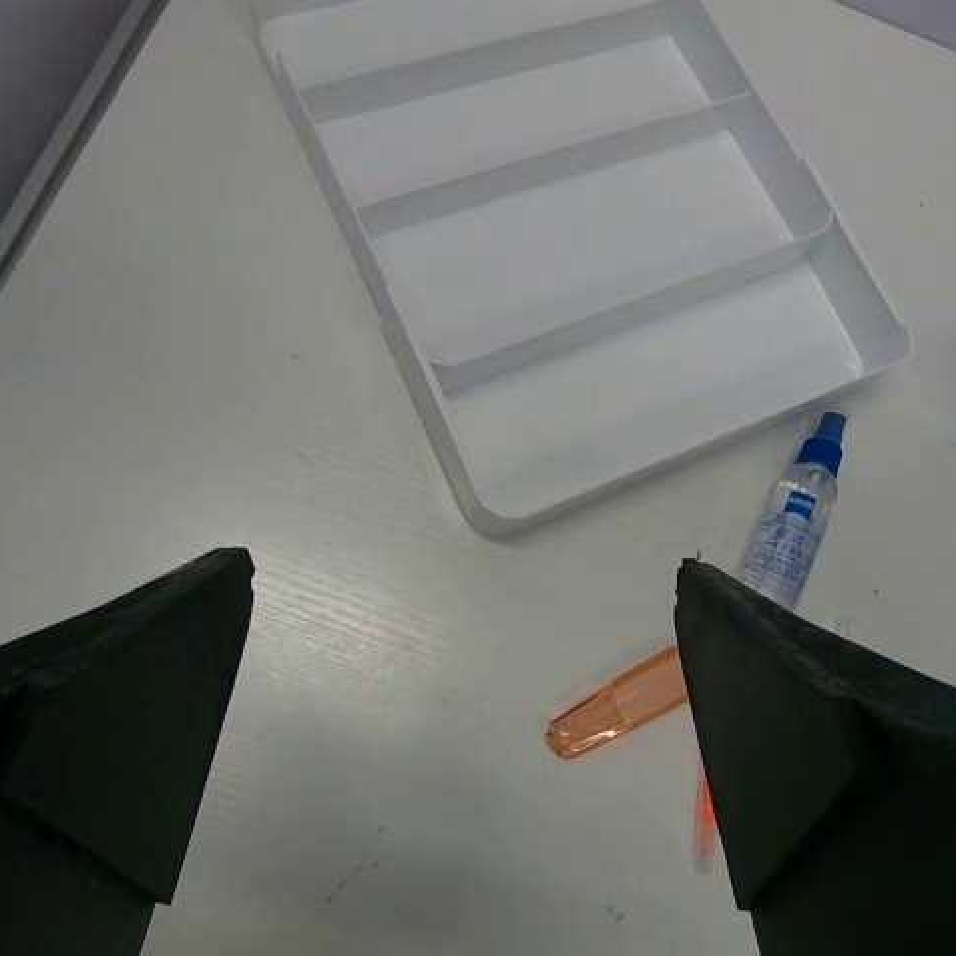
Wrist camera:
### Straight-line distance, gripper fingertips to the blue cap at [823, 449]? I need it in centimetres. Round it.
Around 34cm, I'd say.

